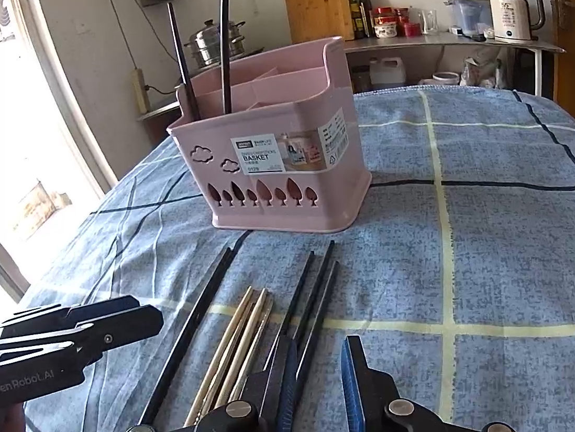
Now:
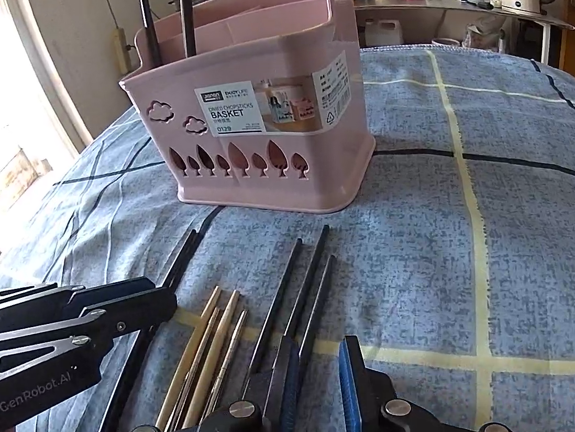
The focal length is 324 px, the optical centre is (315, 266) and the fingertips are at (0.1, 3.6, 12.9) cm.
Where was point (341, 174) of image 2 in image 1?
[343, 203]
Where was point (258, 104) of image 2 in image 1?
[279, 151]
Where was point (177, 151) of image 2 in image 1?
[214, 186]
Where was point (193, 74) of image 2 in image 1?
[229, 126]
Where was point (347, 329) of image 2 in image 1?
[347, 310]
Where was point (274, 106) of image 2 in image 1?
[291, 152]
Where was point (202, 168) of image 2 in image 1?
[234, 199]
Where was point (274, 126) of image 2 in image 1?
[291, 167]
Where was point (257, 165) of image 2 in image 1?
[278, 197]
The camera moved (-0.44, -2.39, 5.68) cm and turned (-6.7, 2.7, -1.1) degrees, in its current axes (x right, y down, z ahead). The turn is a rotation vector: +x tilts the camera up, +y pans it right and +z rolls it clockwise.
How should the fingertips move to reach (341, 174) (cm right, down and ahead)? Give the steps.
Match in image 1: (343, 203)
Lens distortion: too large to triangulate
Depth ≈ 18.8 cm
Right of the camera ≈ 1.6 cm
Down from the camera ≈ -5.5 cm
Offset = (right, down, depth) - fingertips = (1.6, -5.5, 18.8) - (0.1, 3.6, 12.9) = (1.5, -9.1, 5.9) cm
Between the fingers? no
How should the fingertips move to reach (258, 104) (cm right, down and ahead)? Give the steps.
Match in image 1: (279, 151)
Lens distortion: too large to triangulate
Depth ≈ 15.2 cm
Right of the camera ≈ -3.0 cm
Down from the camera ≈ -8.4 cm
Offset = (right, down, depth) - fingertips = (-3.0, -8.4, 15.2) - (0.1, 3.6, 12.9) = (-3.1, -12.0, 2.3) cm
Between the fingers? no
